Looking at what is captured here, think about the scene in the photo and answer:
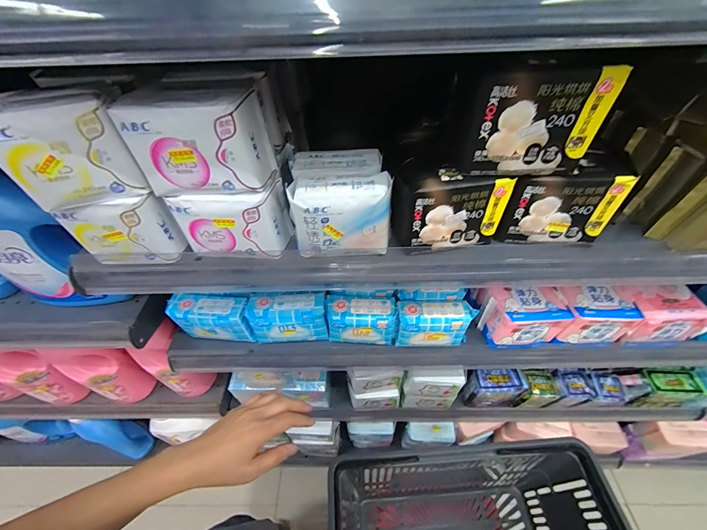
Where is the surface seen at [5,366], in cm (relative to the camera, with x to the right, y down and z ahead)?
(-71.6, 20.8, 61.8)

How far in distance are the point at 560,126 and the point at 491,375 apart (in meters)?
0.594

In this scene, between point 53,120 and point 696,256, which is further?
point 696,256

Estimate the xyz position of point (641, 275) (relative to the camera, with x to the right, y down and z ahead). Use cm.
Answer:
(34.4, 1.3, 35.9)

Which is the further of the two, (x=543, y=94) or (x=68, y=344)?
(x=68, y=344)

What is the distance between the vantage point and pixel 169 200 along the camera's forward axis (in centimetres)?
30.3

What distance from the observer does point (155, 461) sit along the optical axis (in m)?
0.314

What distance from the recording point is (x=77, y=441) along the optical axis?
106.4 centimetres

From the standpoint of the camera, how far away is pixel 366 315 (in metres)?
0.470

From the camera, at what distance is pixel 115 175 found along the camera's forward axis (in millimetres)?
282

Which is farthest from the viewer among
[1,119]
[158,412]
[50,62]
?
[158,412]

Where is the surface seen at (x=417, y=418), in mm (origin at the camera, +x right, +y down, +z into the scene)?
(178, 422, 828)

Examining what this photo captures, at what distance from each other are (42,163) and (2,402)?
90.7 cm

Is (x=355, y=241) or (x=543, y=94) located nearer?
(x=543, y=94)

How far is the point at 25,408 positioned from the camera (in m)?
0.754

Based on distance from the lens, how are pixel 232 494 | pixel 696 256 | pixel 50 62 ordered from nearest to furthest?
1. pixel 50 62
2. pixel 696 256
3. pixel 232 494

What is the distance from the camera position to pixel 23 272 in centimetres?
42.7

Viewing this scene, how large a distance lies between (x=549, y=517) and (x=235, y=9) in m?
0.897

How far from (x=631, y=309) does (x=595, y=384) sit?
31.3 cm

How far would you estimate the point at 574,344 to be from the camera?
0.504m

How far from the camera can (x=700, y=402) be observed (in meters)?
0.708

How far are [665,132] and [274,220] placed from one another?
44.0cm

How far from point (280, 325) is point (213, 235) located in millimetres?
209
